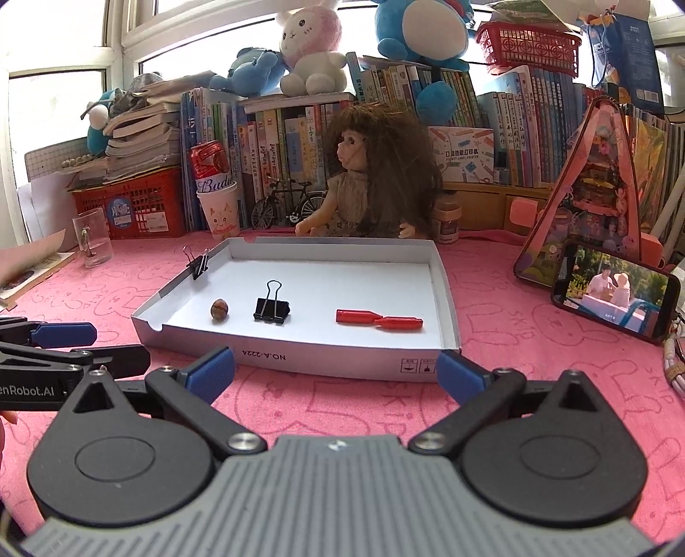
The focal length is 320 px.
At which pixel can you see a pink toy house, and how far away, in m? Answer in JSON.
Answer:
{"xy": [600, 193], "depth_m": 0.275}

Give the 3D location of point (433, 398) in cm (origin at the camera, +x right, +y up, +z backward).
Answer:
(7.1, -9.4, -21.9)

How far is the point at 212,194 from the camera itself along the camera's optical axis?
0.52 m

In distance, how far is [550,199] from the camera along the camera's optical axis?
30.6 centimetres

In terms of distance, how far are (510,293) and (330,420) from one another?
10.45 inches

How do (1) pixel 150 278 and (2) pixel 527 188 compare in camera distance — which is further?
(2) pixel 527 188

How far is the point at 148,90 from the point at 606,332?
90.5 centimetres

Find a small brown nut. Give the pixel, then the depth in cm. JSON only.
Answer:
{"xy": [219, 309], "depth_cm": 31.6}

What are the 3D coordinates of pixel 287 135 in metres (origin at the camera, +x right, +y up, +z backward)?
(-0.097, 0.265, -0.571)

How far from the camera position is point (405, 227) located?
0.42m

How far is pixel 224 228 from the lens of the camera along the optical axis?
0.56 metres

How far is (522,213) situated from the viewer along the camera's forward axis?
0.37m

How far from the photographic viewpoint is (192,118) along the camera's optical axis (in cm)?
52.6

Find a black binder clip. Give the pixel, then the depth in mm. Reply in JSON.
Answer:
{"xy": [272, 309], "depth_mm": 320}

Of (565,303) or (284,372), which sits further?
(565,303)

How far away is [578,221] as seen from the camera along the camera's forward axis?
0.996 ft

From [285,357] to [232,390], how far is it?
51mm

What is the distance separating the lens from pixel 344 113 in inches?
17.03

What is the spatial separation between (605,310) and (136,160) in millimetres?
836

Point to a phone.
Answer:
(617,296)

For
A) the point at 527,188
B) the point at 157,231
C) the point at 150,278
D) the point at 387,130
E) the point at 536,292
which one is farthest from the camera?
the point at 157,231
